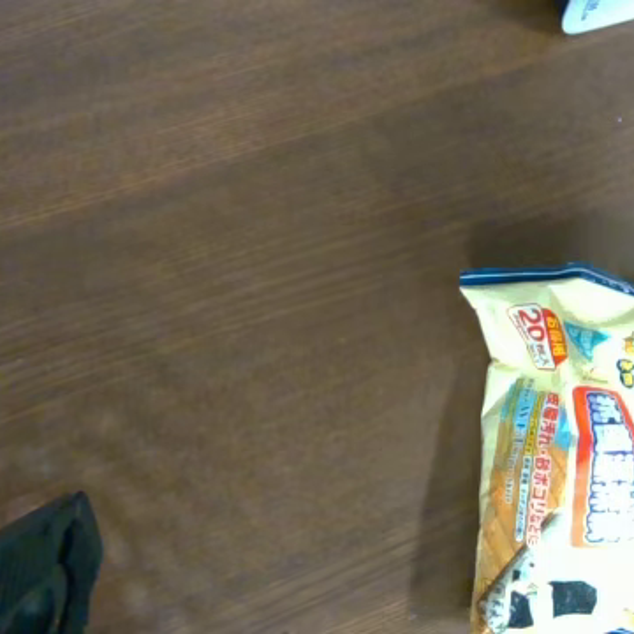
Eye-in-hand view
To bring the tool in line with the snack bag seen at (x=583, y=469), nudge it right.
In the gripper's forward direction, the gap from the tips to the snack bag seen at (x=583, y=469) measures 0.159 metres.
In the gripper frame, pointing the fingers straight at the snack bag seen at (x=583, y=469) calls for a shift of 0.103 metres to the right and 0.126 metres down.
